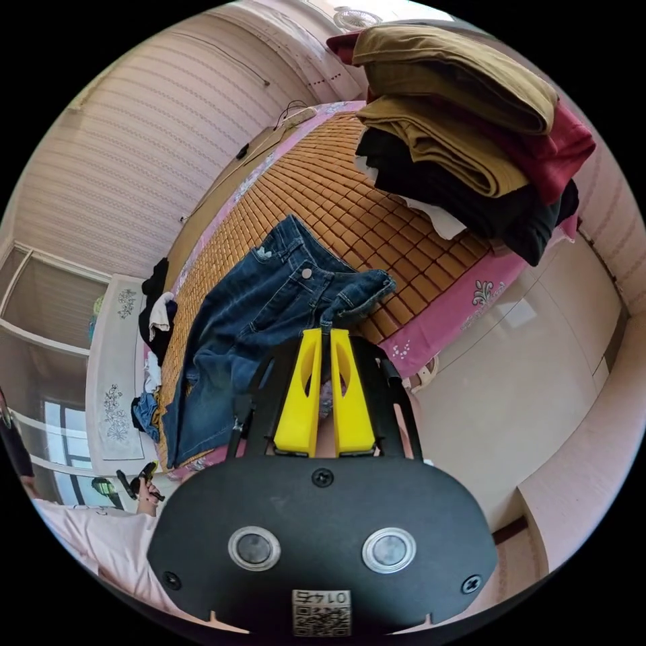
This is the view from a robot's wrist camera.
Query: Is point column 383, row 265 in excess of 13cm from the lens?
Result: Yes.
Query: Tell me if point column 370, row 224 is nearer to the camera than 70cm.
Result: Yes.
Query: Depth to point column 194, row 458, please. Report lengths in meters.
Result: 0.502
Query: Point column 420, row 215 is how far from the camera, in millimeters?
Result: 259
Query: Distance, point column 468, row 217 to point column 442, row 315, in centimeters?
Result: 14.3
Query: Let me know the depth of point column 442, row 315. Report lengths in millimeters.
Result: 242
